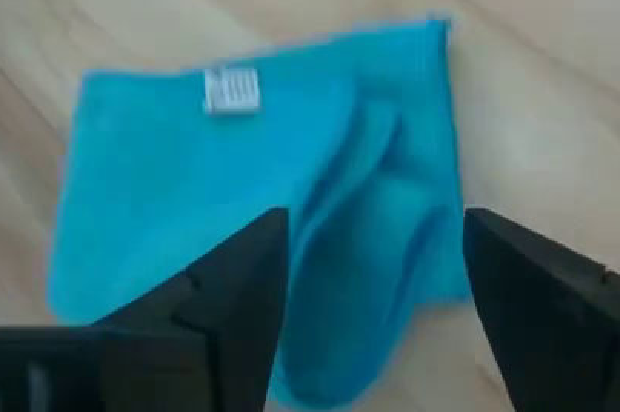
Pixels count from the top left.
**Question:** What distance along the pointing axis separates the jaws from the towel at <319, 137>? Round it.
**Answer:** For the fingertips to be even with the towel at <319, 137>, the arm must advance 6 cm.

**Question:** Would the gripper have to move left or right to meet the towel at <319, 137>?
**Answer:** Relative to my fingers, the towel at <319, 137> is on my left.

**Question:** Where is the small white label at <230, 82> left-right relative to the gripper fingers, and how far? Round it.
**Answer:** To be in line with the small white label at <230, 82>, the fingertips should slide 5 cm to the left.

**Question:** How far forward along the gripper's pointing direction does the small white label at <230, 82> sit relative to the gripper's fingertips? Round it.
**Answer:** Moving straight along its axis, the tool tip reaches the level of the small white label at <230, 82> after 8 cm.

